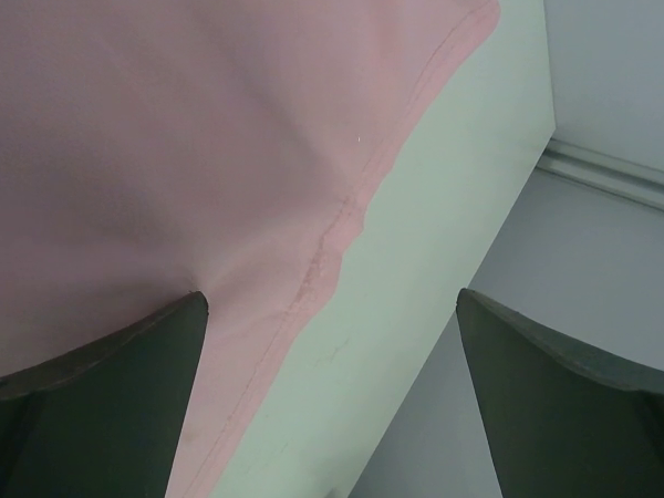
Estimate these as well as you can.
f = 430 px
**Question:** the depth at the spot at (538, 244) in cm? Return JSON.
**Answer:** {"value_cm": 46.0}

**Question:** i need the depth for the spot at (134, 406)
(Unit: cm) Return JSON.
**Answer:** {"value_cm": 9.7}

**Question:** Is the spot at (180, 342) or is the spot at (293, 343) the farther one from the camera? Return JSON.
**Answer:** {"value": "spot at (293, 343)"}

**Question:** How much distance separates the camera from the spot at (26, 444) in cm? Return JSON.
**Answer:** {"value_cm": 6.4}

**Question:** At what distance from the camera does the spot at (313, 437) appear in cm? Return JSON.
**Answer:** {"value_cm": 29.5}

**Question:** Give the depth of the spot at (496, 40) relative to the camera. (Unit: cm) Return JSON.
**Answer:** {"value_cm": 24.2}

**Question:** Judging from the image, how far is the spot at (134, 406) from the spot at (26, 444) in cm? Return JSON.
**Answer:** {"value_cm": 3.4}

